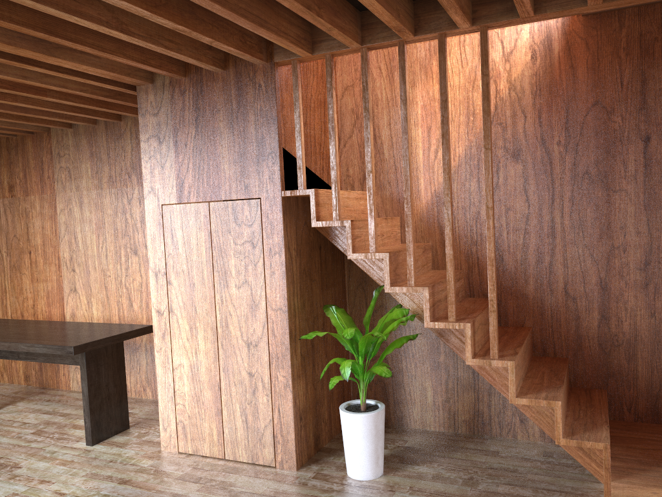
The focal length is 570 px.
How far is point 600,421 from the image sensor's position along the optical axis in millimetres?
2857

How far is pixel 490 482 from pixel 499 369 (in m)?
0.59

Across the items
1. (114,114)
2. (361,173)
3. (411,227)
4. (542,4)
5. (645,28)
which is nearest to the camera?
(542,4)

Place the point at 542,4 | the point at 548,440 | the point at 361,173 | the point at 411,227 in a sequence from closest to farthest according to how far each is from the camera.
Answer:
the point at 542,4, the point at 411,227, the point at 548,440, the point at 361,173

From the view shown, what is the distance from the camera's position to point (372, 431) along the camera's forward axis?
308cm

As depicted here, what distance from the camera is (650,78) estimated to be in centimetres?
313

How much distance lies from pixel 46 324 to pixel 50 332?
435 mm

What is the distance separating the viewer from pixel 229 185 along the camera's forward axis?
3.31m

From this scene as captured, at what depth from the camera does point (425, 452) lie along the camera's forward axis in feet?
11.3

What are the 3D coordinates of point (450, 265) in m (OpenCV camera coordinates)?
(0.55, 0.07, 2.86)

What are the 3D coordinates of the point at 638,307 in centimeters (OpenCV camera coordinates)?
(168, 31, 324)

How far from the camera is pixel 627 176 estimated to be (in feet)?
10.5

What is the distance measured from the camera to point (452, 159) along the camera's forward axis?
3.61 metres

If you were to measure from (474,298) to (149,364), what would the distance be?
2.76 m

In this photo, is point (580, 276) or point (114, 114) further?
point (114, 114)

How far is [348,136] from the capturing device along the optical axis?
12.7 feet

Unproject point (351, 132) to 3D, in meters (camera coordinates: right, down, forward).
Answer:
(0.07, -0.81, 3.87)

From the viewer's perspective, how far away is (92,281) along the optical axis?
4.94 meters

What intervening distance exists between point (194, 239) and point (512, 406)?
7.25 feet

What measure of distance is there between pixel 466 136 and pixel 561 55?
2.27ft

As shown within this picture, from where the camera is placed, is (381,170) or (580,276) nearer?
(580,276)

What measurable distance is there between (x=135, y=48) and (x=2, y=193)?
3.14 m

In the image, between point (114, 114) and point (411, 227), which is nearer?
point (411, 227)
